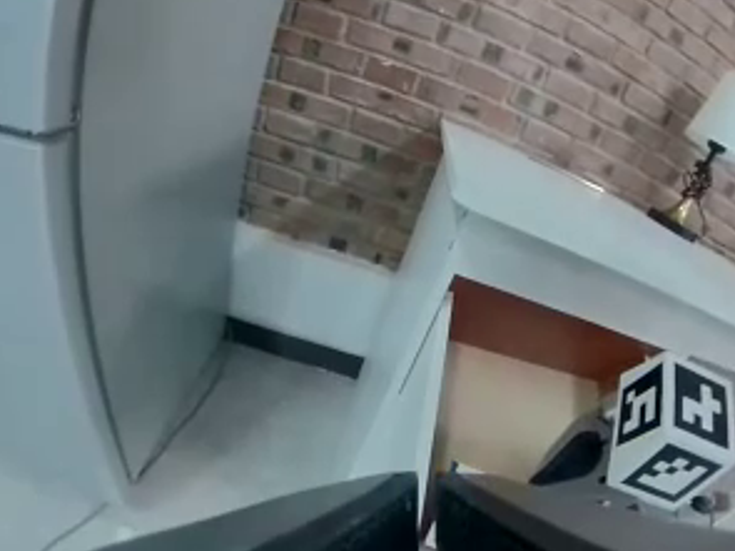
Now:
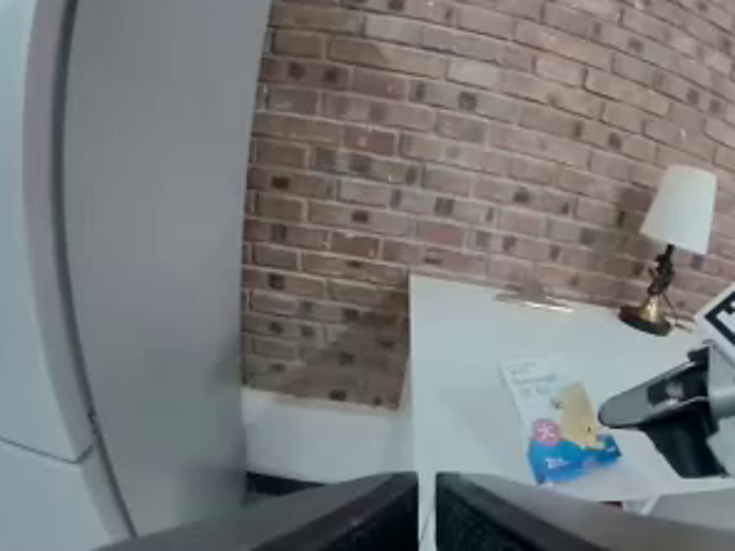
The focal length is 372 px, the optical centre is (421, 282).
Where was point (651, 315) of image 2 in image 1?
[681, 216]
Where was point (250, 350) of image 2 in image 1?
[254, 177]
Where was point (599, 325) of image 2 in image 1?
[629, 218]
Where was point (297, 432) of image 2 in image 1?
[287, 279]
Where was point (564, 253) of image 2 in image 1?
[604, 135]
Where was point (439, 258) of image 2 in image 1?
[476, 107]
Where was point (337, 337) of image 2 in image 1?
[350, 176]
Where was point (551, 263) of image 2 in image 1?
[589, 143]
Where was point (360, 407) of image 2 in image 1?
[358, 261]
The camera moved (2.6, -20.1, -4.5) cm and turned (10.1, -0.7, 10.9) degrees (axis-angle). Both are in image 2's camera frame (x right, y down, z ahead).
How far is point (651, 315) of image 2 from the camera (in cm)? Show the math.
In image 1: (681, 216)
Lens distortion: too large to triangulate
Depth ≈ 80.7 cm
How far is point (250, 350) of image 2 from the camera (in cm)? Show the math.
In image 1: (254, 177)
Lens distortion: too large to triangulate
Depth ≈ 91.4 cm
